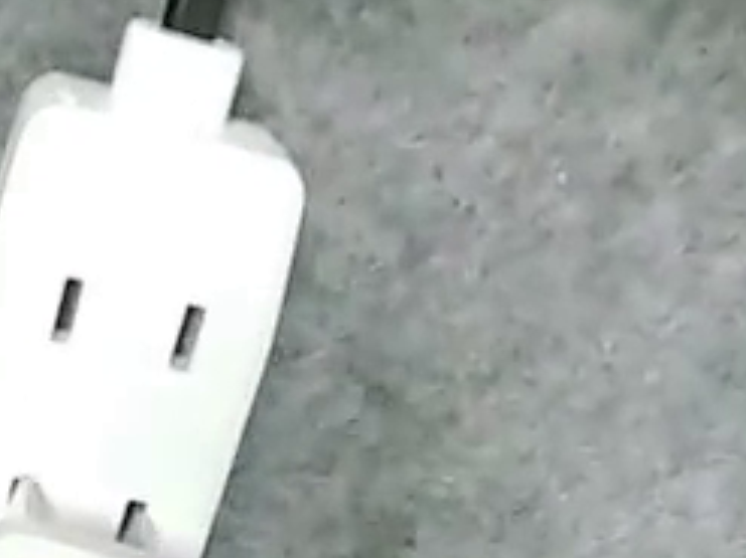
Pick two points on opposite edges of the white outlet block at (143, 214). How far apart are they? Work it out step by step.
True span ≈ 4.6 cm
Endpoints: (75, 510), (185, 37)
Span in pixels = √((185 − 75)² + (510 − 37)²) = 486 px
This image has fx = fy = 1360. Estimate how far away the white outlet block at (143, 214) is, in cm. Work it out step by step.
Depth = focal length × true span ÷ span in pixels = 1360 × 4.6 ÷ 486 = 12.9 cm
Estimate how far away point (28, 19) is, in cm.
13.5
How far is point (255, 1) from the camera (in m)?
0.137
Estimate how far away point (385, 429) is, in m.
0.159
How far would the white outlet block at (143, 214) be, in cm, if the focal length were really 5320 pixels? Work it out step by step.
Depth = focal length × true span ÷ span in pixels = 5320 × 4.6 ÷ 486 = 50.4 cm
